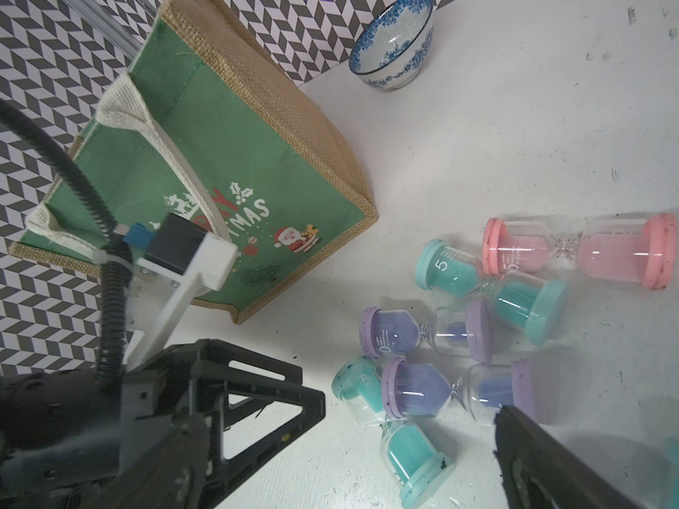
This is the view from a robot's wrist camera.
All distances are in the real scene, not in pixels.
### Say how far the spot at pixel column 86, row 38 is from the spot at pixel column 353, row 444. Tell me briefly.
86.4 cm

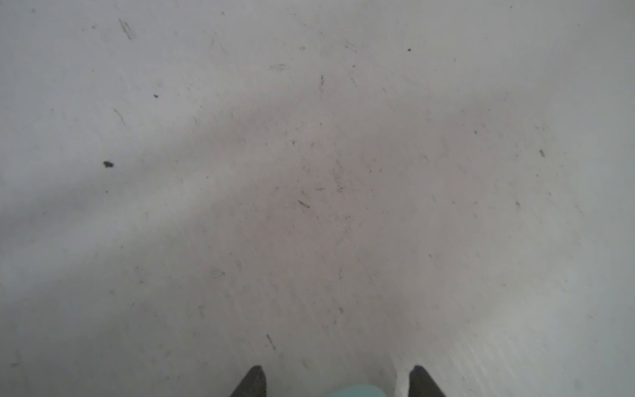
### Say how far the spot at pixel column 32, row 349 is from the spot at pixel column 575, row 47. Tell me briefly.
29.3 cm

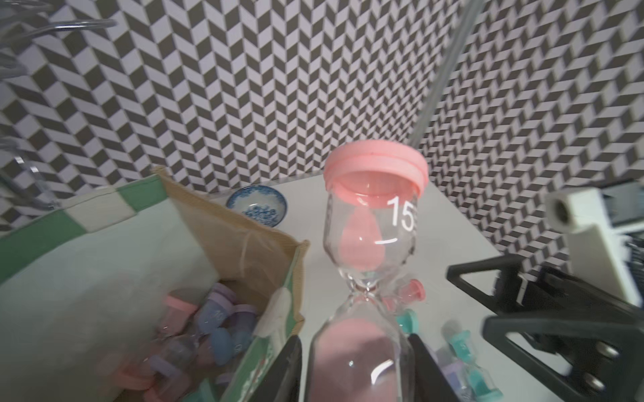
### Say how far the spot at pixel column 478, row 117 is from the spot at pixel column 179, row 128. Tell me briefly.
72.9 cm

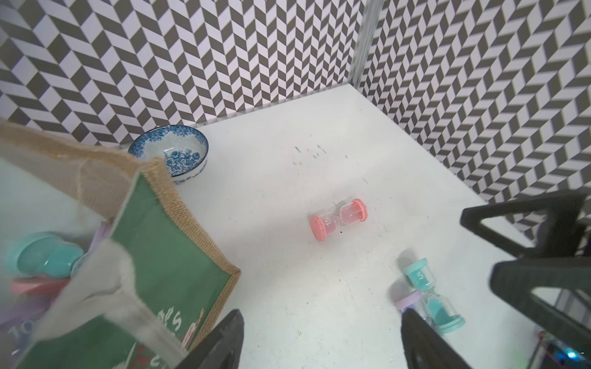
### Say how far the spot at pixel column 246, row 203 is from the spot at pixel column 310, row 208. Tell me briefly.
12.3 cm

